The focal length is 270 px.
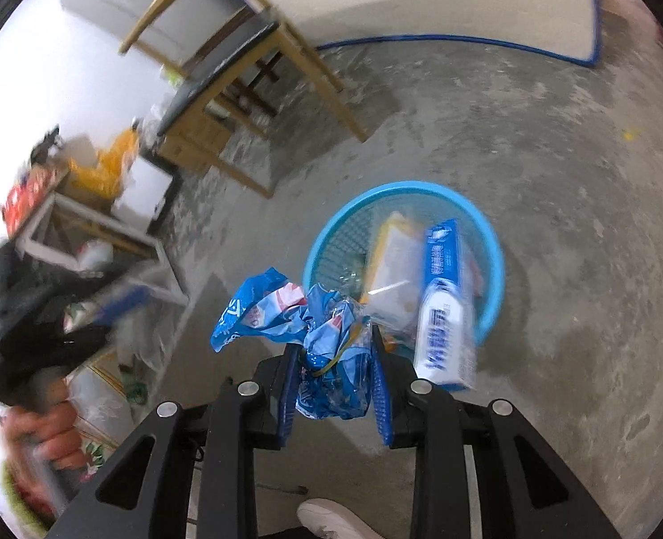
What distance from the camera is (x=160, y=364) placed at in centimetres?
93.2

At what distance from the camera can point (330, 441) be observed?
50.2 centimetres

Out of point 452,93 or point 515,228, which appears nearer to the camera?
point 515,228

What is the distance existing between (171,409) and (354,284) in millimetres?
335

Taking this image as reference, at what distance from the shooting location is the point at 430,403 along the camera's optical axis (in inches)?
2.54

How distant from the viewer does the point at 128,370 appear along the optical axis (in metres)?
1.120

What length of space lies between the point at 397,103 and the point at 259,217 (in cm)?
54.6

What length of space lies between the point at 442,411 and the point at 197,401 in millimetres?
948

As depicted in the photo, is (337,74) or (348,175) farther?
(337,74)

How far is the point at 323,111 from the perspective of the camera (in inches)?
33.29

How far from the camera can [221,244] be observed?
91.7 cm

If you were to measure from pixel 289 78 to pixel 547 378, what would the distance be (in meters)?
1.448

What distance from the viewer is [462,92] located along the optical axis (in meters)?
0.567

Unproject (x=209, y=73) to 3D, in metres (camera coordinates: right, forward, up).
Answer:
(-0.264, 0.442, 0.426)

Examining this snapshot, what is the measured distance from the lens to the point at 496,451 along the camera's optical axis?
0.048 m

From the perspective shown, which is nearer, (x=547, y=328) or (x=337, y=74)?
(x=547, y=328)

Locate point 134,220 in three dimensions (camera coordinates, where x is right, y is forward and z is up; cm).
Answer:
(-114.7, 128.5, 28.7)

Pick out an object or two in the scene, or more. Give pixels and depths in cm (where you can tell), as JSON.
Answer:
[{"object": "crumpled blue wrapper", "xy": [325, 359], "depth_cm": 9.7}, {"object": "white shoe", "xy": [335, 523]}]
